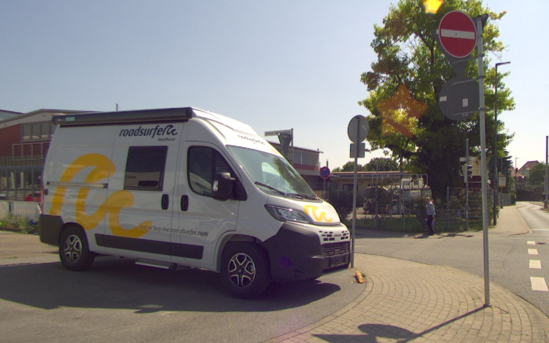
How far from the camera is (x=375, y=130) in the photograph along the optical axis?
30.8 m

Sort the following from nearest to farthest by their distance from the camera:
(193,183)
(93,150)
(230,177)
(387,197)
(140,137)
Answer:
(230,177), (193,183), (140,137), (93,150), (387,197)

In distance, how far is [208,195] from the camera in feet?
20.7

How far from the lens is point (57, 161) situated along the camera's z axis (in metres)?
8.15

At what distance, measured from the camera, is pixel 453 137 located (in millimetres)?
26271

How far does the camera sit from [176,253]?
656cm

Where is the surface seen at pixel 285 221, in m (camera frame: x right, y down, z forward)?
(0.15, 0.63, 5.84)

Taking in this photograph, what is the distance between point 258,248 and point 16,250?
7.22 m

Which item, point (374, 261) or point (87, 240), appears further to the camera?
point (374, 261)

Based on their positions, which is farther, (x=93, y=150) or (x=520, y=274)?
(x=520, y=274)

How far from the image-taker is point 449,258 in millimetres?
11353

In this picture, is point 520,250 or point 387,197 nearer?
point 520,250

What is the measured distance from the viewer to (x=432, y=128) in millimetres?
28697

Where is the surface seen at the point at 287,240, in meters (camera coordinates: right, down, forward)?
(0.17, 0.85, 5.66)

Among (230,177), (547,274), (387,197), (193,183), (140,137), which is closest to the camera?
(230,177)

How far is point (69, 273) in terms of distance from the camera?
736 cm

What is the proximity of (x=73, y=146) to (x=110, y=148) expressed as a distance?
3.05 ft

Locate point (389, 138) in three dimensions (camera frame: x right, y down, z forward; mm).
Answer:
(7728, -2125, 29466)

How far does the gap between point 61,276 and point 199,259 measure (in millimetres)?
2380

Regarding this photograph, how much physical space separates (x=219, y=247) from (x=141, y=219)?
1.52 metres

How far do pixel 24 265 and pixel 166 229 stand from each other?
315cm

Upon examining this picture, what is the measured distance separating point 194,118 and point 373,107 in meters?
24.2

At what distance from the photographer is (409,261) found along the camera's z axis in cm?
1088
